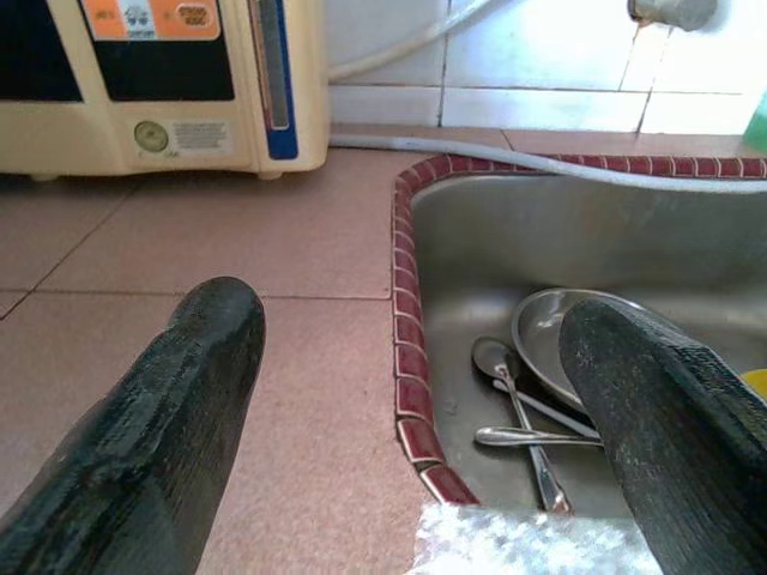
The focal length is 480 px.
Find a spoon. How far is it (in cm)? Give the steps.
Position in the image: (494, 436)
Opposite edges: (475, 436), (580, 436)
Size in the image = 580 − 475 = 105 px
Real size ≈ 8.0 cm
Depth = focal length × real size ÷ size in the image = 480 × 8.0 ÷ 105 = 36.6 cm
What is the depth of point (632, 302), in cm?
46.5
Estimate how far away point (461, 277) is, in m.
0.445
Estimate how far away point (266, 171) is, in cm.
31.1
